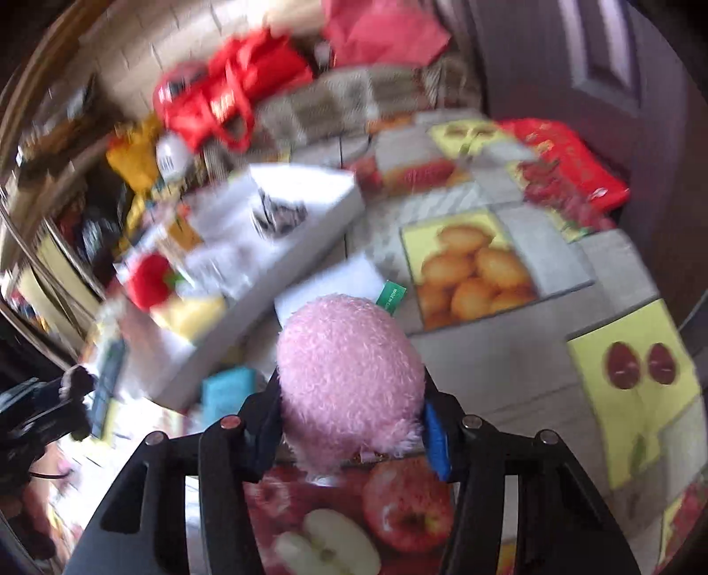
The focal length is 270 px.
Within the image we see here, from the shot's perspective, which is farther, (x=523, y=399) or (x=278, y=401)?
(x=523, y=399)

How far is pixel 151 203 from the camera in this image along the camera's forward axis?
713 millimetres

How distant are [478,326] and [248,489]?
0.208 meters

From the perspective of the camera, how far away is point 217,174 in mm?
659

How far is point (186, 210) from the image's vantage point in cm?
50.1

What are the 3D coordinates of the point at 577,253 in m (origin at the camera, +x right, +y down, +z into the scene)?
(0.202, -0.041, 0.180)

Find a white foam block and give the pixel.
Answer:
[332,288]

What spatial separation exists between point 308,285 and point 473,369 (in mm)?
148

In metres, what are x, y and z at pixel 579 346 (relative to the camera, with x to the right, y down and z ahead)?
(0.164, 0.034, 0.143)

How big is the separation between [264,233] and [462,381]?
26.4 cm

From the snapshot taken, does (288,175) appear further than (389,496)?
Yes

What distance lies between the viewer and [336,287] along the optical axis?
0.729 feet

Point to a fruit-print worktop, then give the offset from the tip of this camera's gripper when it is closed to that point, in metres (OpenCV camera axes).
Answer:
(495, 354), offset (0.098, 0.001, 0.037)

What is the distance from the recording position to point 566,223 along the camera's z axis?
201 millimetres

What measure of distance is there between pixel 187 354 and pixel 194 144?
648 mm

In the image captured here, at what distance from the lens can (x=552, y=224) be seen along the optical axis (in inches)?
8.13

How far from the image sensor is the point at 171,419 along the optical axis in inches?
8.23

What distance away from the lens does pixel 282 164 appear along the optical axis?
49.0cm

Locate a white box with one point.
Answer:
(283, 248)
